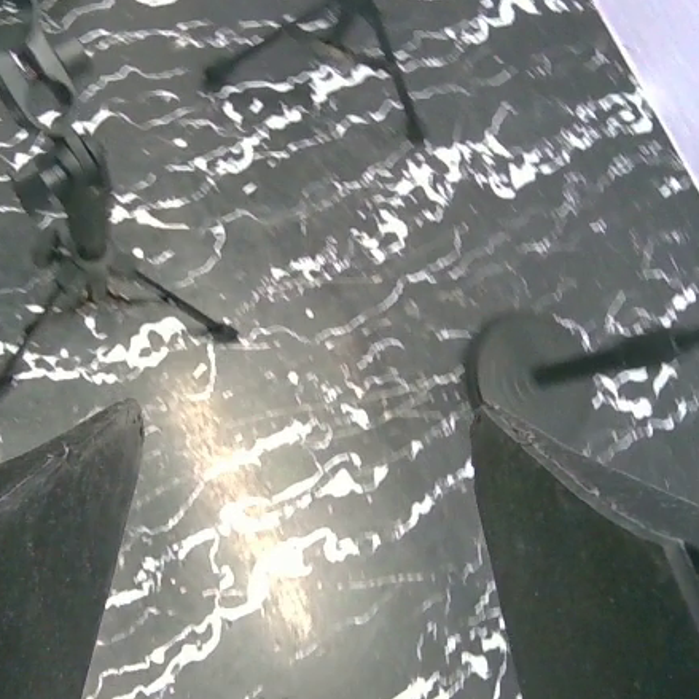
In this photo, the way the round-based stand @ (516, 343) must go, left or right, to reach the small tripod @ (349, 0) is left.
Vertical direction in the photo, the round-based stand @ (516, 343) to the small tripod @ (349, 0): up.
